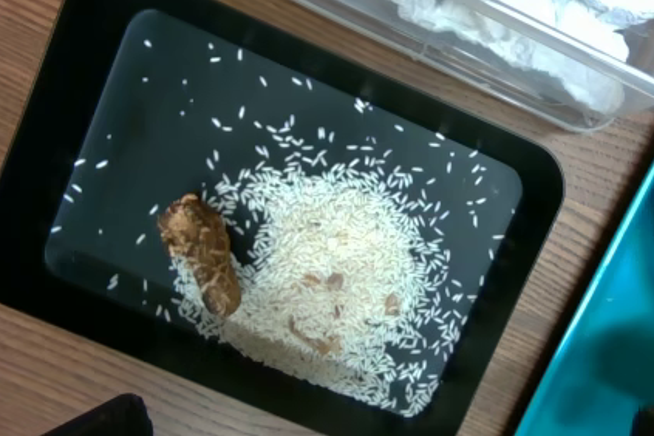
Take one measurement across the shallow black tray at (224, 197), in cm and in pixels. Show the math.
True size ~ 27.4 cm
Opposite edges: (23, 116), (508, 313)
Size in the image = sqrt((508 - 23)**2 + (313 - 116)**2) = 523 px
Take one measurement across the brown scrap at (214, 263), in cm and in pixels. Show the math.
True size ~ 6.5 cm
Opposite edges: (172, 202), (241, 302)
Size in the image = sqrt((241 - 172)**2 + (302 - 202)**2) = 121 px
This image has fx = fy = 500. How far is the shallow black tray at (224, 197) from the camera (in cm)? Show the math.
Distance from the camera = focal length * true size / size in the image = 500 * 27.4 / 523 = 26.2 cm
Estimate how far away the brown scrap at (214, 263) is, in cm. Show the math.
Distance from the camera = focal length * true size / size in the image = 500 * 6.5 / 121 = 26.9 cm
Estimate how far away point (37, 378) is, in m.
0.30
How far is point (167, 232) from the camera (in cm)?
27.3
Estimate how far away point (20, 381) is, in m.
0.30
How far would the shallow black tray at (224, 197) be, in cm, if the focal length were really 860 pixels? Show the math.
Distance from the camera = focal length * true size / size in the image = 860 * 27.4 / 523 = 45.1 cm
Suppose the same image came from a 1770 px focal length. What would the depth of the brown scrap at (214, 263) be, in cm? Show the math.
Distance from the camera = focal length * true size / size in the image = 1770 * 6.5 / 121 = 95.1 cm
